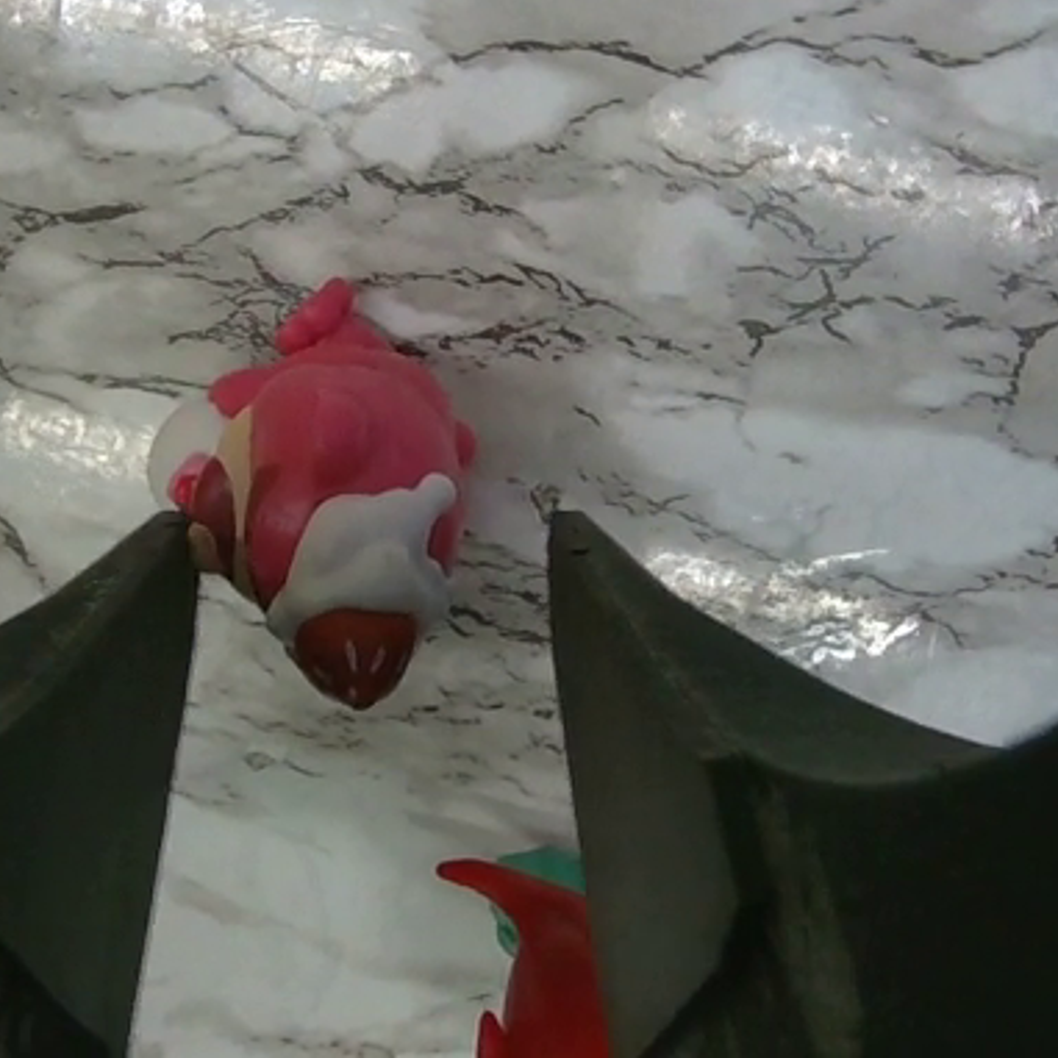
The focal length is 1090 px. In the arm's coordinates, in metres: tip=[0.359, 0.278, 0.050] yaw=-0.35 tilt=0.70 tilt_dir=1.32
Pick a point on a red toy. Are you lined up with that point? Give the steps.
Red toy: at (317, 473)
Where the gripper would land if lowered vertically: (371, 541)
Error right in the image ~ -0.004 m
Error up in the image ~ 0.012 m
Image right, in the arm's axes = (cos(yaw), sin(yaw)) = (cos(-0.35), sin(-0.35)) = (0.939, -0.343)
Image up, in the arm's axes = (-sin(yaw), cos(yaw)) = (0.343, 0.939)
Move = error right * image right + error up * image up = -0.004 * (0.939, -0.343) + 0.012 * (0.343, 0.939) = (0.000, 0.013) m
Goal = tip + move = (0.359, 0.278) + (0.000, 0.013) = (0.359, 0.291) m
Distance to move = sqrt(0.000**2 + 0.013**2) = 0.013 m
Lined up (within 0.02 m)? 0.013 < 0.02, so yes
